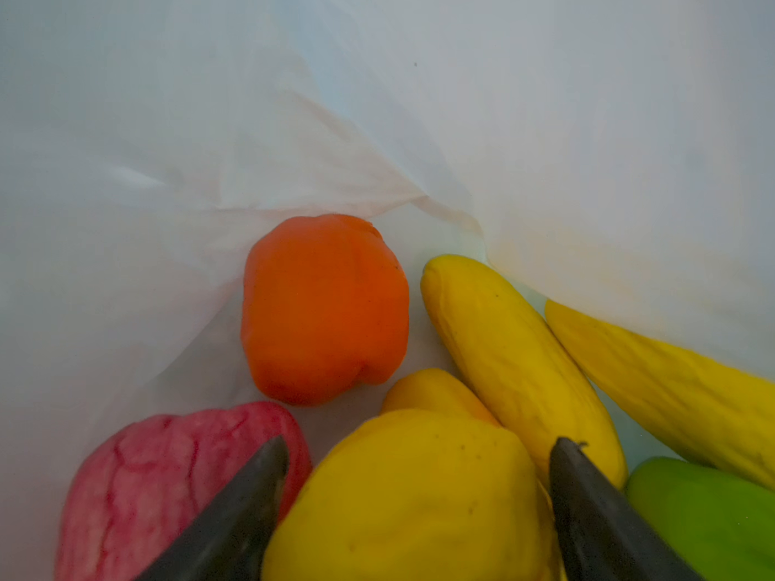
Q1. What three-part shift, in the hand's frame, reaches the plastic bag at 630,106? I need it in metres.
A1. 0.160 meters to the right, 0.051 meters up and 0.222 meters forward, relative to the hand.

Q2. Sideways, where's the green fruit at 748,538 compared to the fingertips? I need it in metres.
A2. I'd say 0.103 meters to the right.

Q3. Which vertical adjustment, up or down in the camera picture, aims the jaws straight at the green fruit at 748,538?
A3. The gripper should go down.

Q4. Could you estimate how far the green fruit at 748,538 is from the camera? I need it in metres.
A4. I'd say 0.114 meters.

